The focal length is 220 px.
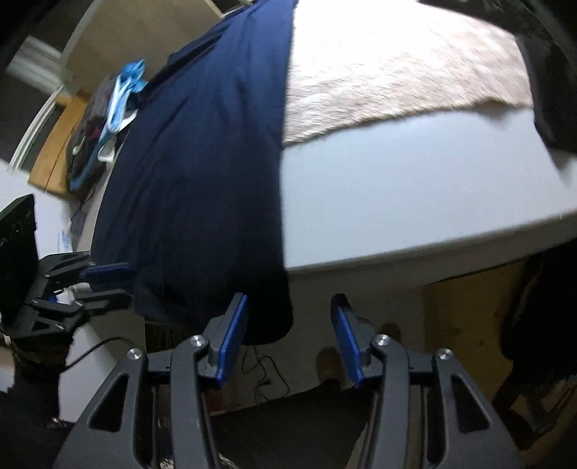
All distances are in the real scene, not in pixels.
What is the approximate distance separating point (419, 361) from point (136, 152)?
383 mm

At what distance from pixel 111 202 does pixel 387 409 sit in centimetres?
39.1

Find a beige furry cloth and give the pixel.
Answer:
(397,72)

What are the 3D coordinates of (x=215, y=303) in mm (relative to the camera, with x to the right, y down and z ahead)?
(-48, 41, 140)

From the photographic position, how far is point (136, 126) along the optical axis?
0.312m

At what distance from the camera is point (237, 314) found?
98 millimetres

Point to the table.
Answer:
(397, 198)

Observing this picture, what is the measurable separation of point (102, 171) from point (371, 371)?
0.604 metres

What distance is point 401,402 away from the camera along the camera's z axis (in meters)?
0.044

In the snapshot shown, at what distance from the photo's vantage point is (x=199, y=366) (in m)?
0.066

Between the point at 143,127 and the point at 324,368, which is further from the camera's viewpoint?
the point at 324,368

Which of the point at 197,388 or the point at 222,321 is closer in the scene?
the point at 197,388

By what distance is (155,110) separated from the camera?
0.271m

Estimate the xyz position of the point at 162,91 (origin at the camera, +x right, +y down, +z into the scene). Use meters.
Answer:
(-0.235, -0.282, 0.294)

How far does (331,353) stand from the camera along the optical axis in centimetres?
79.4

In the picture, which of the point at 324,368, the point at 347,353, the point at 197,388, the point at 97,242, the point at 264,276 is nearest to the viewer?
the point at 197,388

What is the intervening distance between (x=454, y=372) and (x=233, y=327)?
3.52 inches

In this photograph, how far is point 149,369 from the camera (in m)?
0.061

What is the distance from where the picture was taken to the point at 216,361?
6.9 cm
